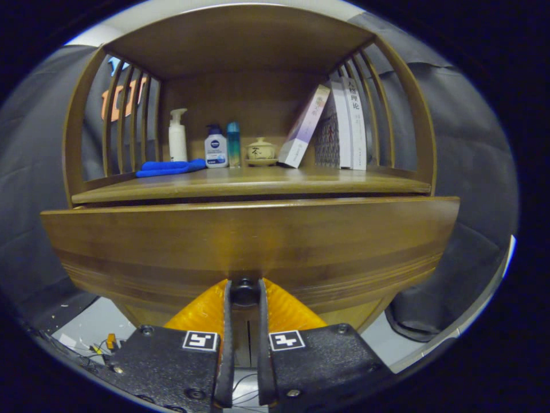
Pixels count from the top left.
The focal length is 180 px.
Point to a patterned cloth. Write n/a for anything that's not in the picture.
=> n/a
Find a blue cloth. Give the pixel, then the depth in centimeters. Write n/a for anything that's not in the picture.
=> (169, 168), 35 cm
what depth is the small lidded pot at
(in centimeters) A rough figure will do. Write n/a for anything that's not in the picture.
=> 43 cm
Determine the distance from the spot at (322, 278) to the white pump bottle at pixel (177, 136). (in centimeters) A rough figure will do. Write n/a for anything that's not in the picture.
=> 47 cm
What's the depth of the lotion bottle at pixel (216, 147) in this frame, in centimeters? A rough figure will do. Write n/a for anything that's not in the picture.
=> 45 cm
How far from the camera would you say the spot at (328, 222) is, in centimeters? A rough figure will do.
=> 13 cm
